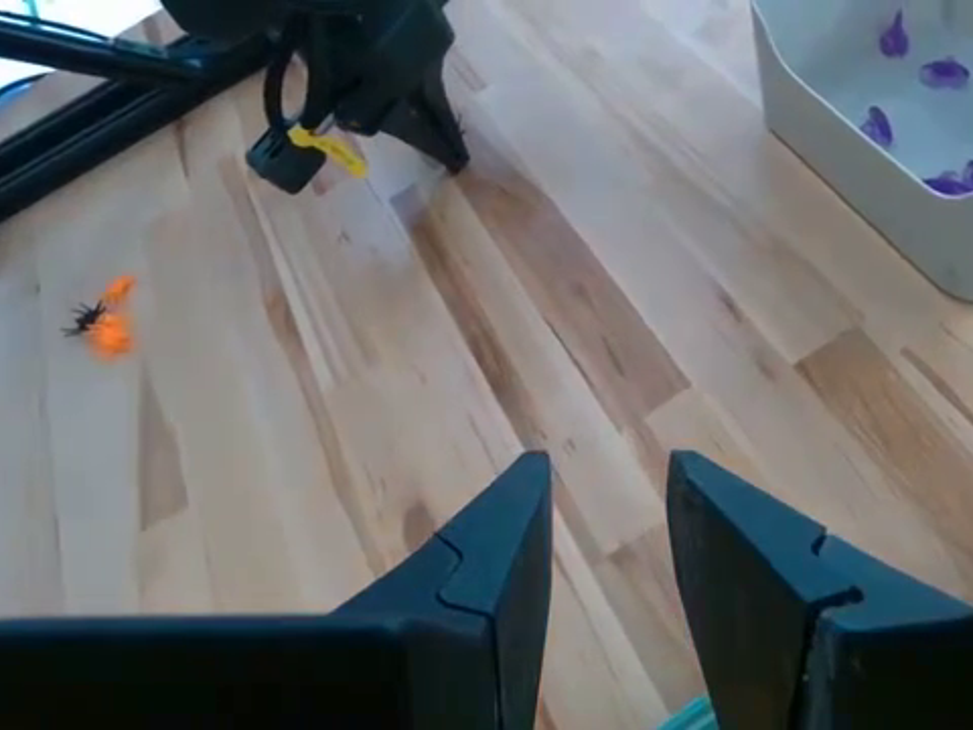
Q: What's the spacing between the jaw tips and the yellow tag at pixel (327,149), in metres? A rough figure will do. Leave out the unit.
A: 0.33
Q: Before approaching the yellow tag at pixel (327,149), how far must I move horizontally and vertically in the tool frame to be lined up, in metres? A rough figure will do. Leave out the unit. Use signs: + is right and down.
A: [-0.14, -0.04]
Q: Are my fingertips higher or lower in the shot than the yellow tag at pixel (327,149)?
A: lower
